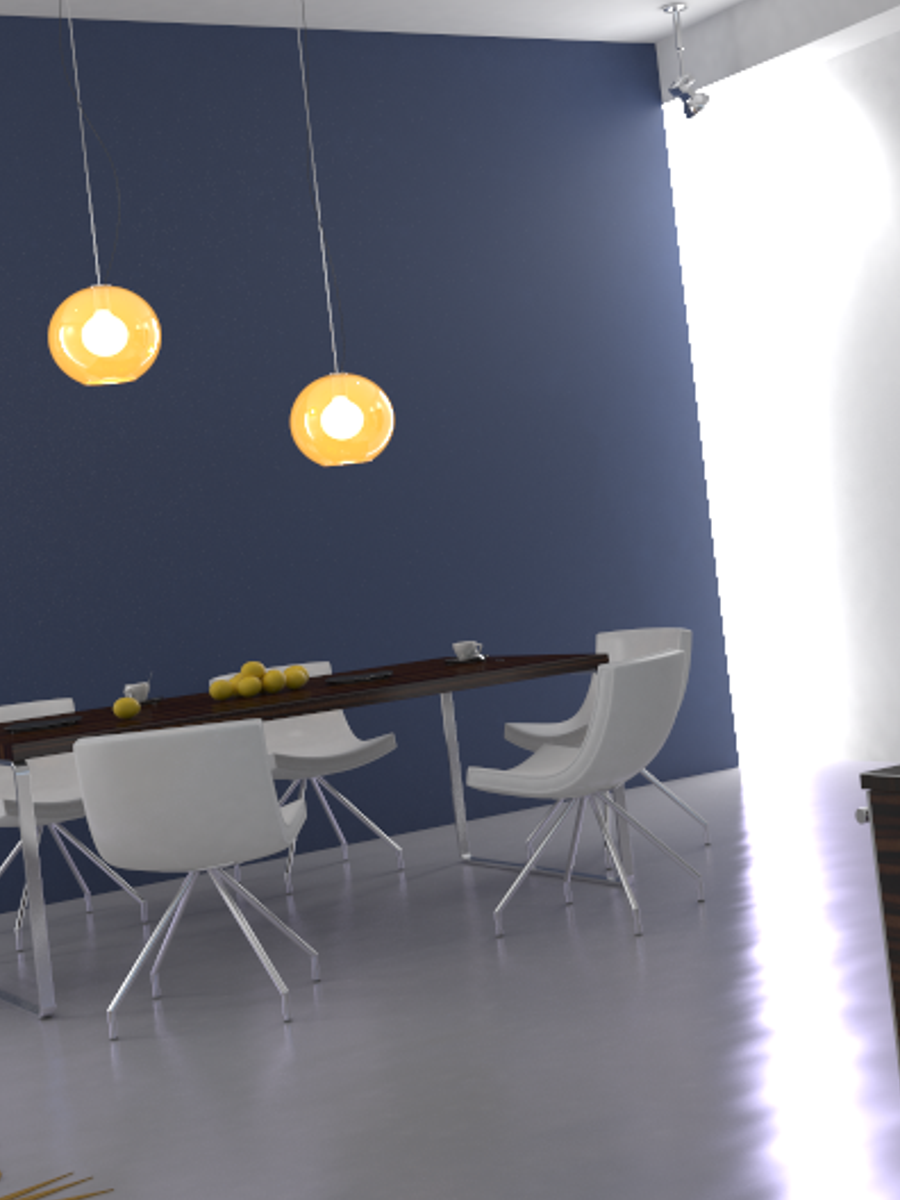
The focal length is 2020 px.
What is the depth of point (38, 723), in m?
6.26
